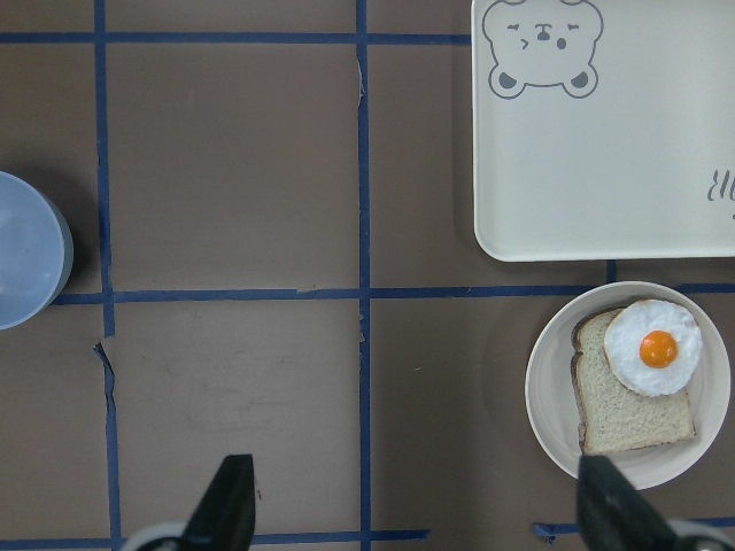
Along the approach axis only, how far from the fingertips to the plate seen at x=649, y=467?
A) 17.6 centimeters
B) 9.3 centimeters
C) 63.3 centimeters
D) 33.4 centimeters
D
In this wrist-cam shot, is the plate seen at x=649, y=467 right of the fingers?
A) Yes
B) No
A
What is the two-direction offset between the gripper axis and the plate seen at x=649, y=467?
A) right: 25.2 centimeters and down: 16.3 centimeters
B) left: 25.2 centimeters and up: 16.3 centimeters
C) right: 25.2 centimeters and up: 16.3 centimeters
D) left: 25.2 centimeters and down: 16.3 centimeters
A
